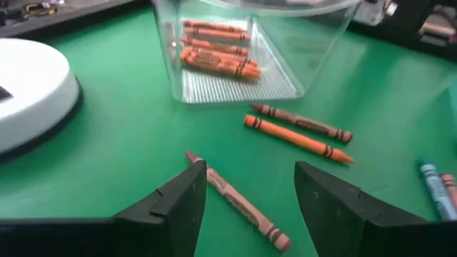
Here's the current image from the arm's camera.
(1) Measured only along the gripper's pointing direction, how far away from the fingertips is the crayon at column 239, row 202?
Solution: Roughly 24 millimeters.
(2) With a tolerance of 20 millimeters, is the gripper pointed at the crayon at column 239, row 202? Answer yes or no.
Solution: No.
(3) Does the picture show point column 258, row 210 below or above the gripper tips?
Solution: Below.
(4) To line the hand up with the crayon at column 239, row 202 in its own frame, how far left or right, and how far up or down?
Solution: Left: 5 millimeters / down: 36 millimeters.
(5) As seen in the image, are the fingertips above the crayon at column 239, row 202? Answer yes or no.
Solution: Yes.
